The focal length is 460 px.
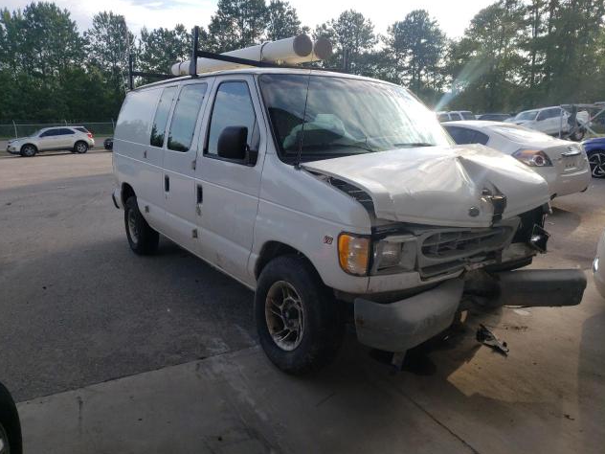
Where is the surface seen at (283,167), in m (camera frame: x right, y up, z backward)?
(-0.13, 0.41, -3.17)

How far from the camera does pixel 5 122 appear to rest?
1822 inches

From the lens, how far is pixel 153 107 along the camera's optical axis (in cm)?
536

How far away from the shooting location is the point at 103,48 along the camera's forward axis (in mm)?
73814

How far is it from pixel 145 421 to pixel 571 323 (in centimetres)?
364

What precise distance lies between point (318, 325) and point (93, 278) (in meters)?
3.50

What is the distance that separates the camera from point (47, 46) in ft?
216

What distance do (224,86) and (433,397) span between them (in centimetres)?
299

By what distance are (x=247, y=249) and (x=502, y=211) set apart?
184 centimetres

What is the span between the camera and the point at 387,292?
2773 mm

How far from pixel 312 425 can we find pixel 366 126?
7.43 ft

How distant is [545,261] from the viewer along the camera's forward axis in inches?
221

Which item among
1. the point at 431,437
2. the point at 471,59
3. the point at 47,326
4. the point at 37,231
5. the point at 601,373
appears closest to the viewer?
the point at 431,437

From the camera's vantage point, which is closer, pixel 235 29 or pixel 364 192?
pixel 364 192

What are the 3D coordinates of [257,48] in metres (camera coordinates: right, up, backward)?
(-0.49, 1.96, -5.02)

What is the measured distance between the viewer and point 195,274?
540 centimetres

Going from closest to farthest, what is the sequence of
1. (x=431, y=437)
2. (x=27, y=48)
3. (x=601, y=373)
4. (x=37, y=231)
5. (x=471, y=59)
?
(x=431, y=437), (x=601, y=373), (x=37, y=231), (x=471, y=59), (x=27, y=48)

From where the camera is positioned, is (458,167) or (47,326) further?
(47,326)

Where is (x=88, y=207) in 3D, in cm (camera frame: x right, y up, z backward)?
(-451, 41, -966)

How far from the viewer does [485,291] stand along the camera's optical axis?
10.3ft

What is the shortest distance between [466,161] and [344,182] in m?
0.92

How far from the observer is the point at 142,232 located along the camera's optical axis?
231 inches
